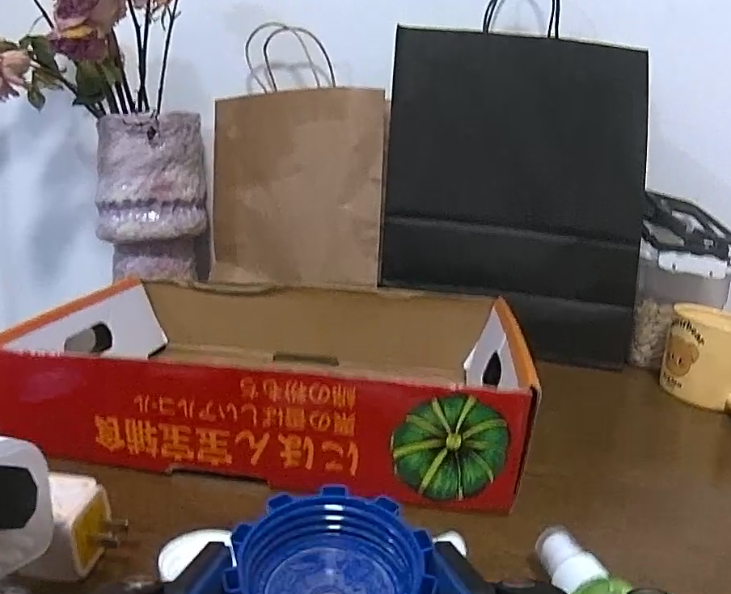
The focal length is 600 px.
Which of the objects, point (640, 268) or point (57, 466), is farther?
point (640, 268)

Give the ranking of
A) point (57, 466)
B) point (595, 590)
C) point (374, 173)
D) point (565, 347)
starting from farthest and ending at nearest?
point (374, 173) > point (565, 347) > point (57, 466) > point (595, 590)

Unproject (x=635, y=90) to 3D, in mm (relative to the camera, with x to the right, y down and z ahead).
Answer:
(258, -210, 518)

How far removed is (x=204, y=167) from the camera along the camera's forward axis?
72.1 cm

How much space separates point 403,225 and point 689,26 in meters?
0.44

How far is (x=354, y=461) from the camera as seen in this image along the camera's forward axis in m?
0.30

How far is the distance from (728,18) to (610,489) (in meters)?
0.60

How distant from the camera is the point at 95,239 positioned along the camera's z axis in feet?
2.58

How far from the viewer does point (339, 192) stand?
638 mm

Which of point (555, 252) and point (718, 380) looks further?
point (555, 252)

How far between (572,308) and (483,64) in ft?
0.83

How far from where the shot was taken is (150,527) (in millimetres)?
265

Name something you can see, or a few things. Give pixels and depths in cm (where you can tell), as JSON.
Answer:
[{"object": "cotton-bud box", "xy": [5, 555]}, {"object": "blue ridged bottle cap", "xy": [329, 579], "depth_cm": 13.2}, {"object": "white plug adapter", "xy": [78, 534], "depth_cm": 21.5}, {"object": "green spray bottle", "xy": [584, 575], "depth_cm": 20.6}, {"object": "red box", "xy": [248, 417], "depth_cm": 29.9}]

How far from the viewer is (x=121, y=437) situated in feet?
1.03

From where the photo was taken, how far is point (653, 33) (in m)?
0.60

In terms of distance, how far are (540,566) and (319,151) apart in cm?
49.9

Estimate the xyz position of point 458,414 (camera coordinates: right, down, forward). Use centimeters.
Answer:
(4.5, 5.6, 28.4)

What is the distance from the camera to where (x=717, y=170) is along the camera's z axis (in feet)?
2.03
